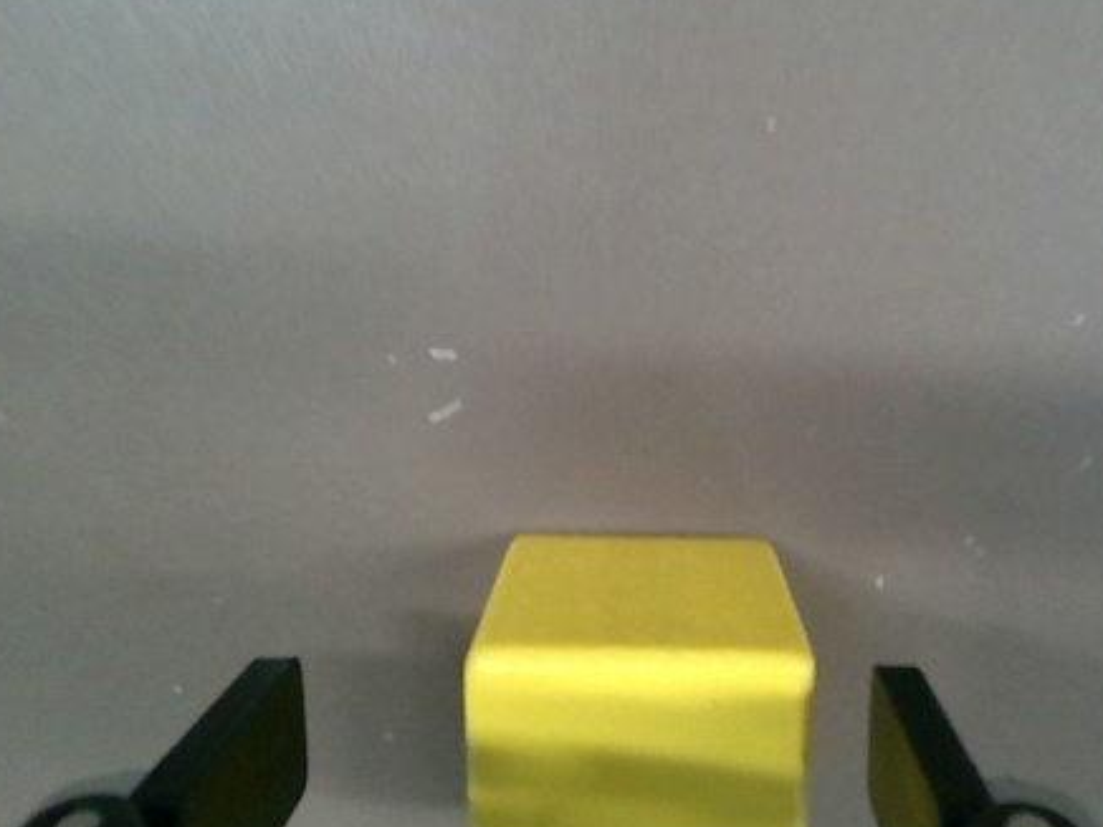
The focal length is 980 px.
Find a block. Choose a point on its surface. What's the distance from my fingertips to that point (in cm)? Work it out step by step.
Where the fingertips would meet: pixel (597, 691), depth ≈ 16.4 cm
Block: pixel (641, 666), depth ≈ 14.0 cm
Forward = object depth − fingertip depth = 14.0 − 16.4 = -2.4 cm
Right of the fingertips ≈ 0.8 cm
Down from the fingertips ≈ -1.2 cm
Straight-line distance = √(forward² + right² + down²) = √((-2.4)² + 0.8² + (-1.2)²) = 2.8 cm
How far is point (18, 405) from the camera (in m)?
0.182
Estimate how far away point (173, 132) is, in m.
0.174
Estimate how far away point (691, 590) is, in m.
0.164
